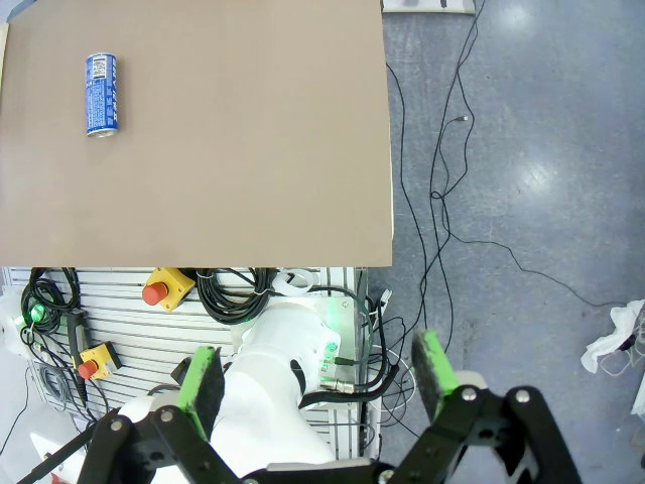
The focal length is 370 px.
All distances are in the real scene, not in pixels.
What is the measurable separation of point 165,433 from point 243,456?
26.8cm

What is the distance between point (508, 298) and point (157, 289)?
4.158 ft

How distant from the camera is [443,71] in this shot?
1.193m

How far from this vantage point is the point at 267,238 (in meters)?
0.499

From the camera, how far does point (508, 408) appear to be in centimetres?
9.5

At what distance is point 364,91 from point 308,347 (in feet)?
1.260

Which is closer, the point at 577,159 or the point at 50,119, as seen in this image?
the point at 50,119

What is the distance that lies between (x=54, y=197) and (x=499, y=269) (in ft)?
4.665

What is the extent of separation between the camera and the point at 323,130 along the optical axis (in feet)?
1.501

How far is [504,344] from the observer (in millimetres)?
1355

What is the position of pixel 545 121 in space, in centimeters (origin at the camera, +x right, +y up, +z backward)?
(86.1, 48.8, -116.4)

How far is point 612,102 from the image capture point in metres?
1.084

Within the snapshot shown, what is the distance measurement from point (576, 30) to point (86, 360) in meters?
2.039

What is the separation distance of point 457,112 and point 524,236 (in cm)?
54.0

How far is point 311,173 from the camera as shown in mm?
472

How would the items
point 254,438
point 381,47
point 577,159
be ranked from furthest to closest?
1. point 577,159
2. point 381,47
3. point 254,438

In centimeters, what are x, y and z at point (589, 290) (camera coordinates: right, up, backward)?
(113.5, -18.5, -125.3)

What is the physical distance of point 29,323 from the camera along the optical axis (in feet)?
2.340

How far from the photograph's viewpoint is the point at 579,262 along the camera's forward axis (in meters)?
1.239

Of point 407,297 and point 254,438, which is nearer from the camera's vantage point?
point 254,438

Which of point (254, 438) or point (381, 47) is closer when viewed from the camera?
point (254, 438)

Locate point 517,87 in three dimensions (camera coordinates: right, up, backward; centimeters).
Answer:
(74.2, 61.3, -115.7)

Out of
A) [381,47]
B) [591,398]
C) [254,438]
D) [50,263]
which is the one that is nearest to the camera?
[254,438]
